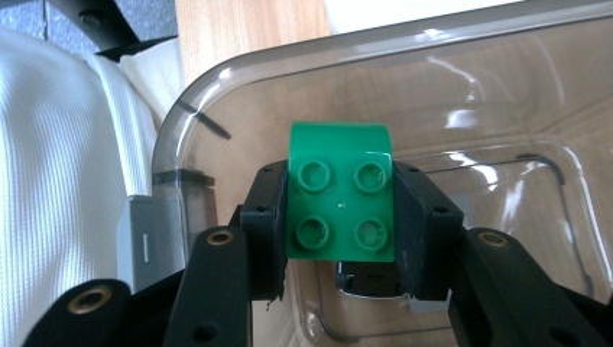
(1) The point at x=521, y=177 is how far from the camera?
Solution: Its depth is about 20.7 cm.
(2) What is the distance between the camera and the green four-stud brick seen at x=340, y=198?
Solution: That's 10.2 cm.
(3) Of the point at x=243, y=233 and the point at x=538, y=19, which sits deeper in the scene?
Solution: The farther one is the point at x=538, y=19.
